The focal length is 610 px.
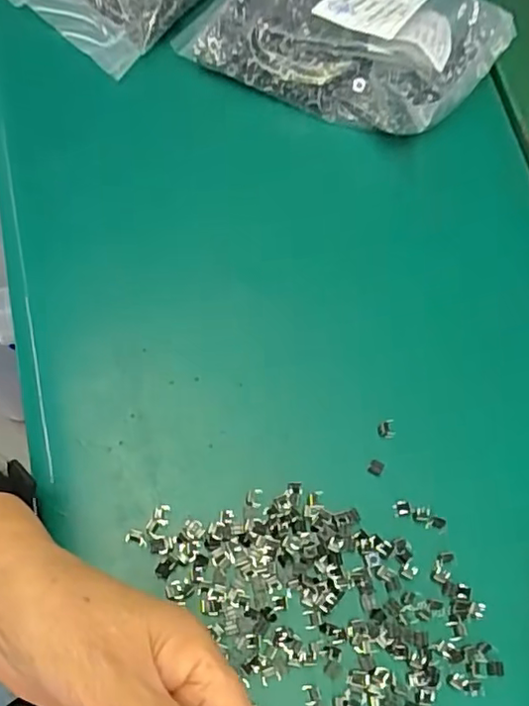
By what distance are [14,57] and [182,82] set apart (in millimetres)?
111

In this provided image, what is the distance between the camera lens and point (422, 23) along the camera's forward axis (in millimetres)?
399

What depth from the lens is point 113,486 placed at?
28.5 centimetres

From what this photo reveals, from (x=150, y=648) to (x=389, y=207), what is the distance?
1.101 feet

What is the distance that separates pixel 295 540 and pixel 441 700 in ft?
0.306

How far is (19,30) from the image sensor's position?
421mm

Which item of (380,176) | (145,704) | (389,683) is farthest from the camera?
(380,176)

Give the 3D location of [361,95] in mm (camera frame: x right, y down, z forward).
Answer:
(51, -139, 399)

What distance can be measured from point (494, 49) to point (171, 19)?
0.643ft

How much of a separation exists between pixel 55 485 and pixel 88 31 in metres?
0.288

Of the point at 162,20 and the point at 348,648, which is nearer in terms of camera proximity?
the point at 348,648

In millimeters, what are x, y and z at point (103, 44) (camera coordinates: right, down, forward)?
(-103, -181, 416)

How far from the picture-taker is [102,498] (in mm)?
282

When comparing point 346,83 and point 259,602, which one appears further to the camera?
point 346,83

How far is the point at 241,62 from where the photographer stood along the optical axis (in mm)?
402

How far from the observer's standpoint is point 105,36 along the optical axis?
1.364ft

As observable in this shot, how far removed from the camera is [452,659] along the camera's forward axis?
0.259 metres

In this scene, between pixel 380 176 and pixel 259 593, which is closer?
pixel 259 593

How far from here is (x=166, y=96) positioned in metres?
0.409

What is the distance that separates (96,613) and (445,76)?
0.356 m

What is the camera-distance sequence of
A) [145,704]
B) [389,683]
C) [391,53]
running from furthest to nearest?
1. [391,53]
2. [389,683]
3. [145,704]

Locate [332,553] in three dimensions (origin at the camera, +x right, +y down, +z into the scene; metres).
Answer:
(0.031, 0.095, 0.275)

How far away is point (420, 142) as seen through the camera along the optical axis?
408 mm
